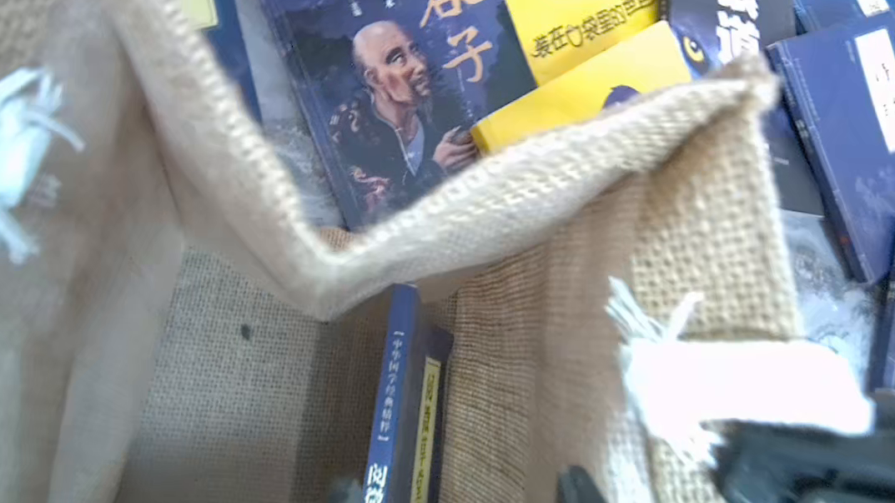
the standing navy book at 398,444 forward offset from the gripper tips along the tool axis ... 50 mm.
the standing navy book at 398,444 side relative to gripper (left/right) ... Left.
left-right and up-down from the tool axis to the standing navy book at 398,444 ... 18 mm to the left; 50 mm down.
